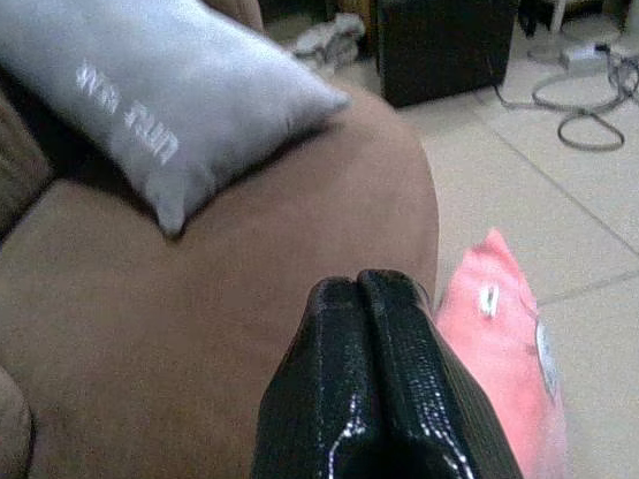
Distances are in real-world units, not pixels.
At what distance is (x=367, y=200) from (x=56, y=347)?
0.323 meters

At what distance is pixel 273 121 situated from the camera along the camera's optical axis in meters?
0.508

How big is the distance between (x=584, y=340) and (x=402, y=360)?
853 millimetres

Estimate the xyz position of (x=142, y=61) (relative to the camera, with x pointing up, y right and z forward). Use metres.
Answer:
(0.181, -0.181, 0.487)

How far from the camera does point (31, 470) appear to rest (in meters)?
0.336

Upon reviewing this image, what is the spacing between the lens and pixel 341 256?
17.38 inches

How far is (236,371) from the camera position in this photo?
14.49 inches

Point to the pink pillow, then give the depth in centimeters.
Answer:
(506,346), 40.1 centimeters

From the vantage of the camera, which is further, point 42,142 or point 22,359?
point 42,142

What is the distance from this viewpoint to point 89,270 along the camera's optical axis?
0.473m

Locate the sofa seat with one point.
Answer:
[177, 309]

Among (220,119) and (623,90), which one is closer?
(220,119)

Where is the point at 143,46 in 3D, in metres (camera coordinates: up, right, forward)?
(0.200, -0.183, 0.495)

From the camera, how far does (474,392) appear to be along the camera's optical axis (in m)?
0.065

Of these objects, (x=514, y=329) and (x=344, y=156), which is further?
(x=344, y=156)

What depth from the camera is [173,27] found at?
20.16 inches

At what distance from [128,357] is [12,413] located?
86 mm

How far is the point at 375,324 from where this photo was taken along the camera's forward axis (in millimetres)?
71

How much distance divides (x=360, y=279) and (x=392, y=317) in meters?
0.017
